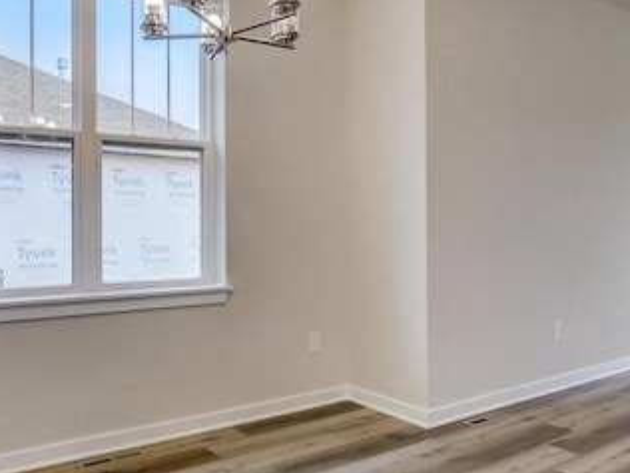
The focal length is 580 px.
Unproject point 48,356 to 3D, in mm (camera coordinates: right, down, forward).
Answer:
(-1280, 576, 2618)

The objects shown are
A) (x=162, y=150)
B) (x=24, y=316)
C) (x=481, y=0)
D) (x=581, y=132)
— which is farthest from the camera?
(x=581, y=132)

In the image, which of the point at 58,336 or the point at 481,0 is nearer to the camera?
the point at 58,336

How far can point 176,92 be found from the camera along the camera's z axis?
125 inches

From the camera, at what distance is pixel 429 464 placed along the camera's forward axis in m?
2.91

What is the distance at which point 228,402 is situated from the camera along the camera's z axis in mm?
3263

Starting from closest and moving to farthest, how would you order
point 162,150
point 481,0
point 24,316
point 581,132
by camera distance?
point 24,316 → point 162,150 → point 481,0 → point 581,132

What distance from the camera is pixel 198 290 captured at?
10.2 ft

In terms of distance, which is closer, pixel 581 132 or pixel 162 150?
pixel 162 150

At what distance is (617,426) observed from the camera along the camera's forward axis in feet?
11.8

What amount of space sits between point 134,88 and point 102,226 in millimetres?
766

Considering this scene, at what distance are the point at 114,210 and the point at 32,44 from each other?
91 centimetres

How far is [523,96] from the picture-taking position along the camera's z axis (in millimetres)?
3987

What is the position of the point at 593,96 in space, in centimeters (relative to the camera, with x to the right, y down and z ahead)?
(194, -100, 454)

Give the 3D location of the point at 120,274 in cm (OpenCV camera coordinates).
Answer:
(-104, 20, 296)

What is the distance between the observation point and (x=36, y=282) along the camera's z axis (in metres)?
2.67

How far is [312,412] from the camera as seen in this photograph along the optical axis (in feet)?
11.7

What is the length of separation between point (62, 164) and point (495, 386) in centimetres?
289

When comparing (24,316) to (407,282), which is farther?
(407,282)

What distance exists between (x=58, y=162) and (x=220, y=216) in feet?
3.07

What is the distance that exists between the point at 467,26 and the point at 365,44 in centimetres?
59

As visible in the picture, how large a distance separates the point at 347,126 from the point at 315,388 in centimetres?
167

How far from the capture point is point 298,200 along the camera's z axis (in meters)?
3.58
